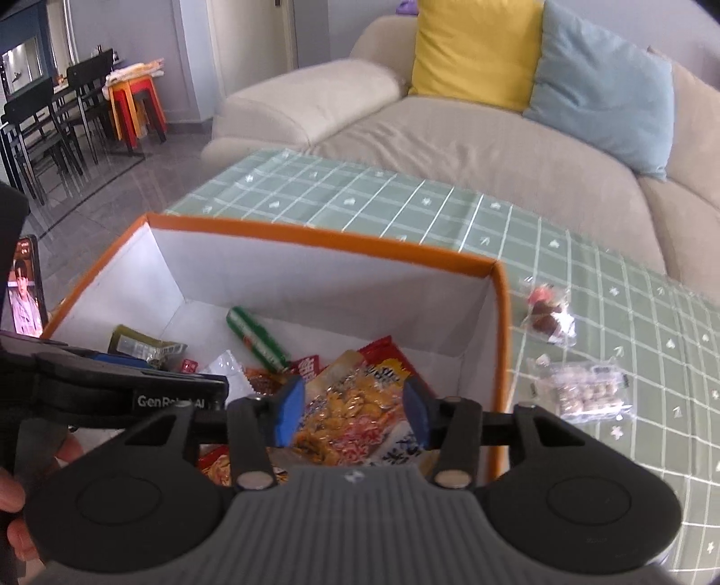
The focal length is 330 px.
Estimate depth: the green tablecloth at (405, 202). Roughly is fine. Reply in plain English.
The picture puts the green tablecloth at (405, 202) at a depth of 45 centimetres.
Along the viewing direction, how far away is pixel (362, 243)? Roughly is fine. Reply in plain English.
Pixel (362, 243) is at a depth of 22 centimetres.
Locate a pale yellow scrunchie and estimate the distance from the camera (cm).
I'd need a view that shows the pale yellow scrunchie, and this one doesn't.
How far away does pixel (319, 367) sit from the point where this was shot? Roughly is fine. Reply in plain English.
From the viewpoint of this photo, pixel (319, 367) is 27 centimetres away.
